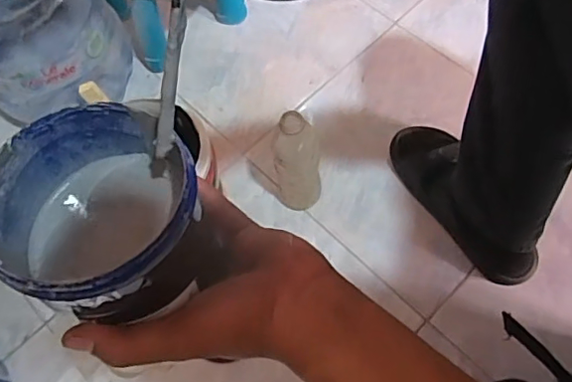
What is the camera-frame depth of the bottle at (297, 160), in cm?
80.3
